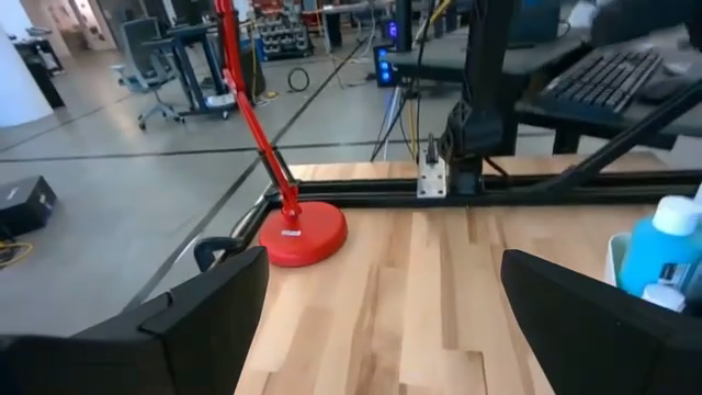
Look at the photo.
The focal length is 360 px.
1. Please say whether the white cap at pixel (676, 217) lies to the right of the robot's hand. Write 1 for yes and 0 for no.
1
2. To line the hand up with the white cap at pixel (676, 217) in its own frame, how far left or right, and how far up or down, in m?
Right 0.253 m and down 0.056 m
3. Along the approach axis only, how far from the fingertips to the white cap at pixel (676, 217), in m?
Approx. 0.171 m
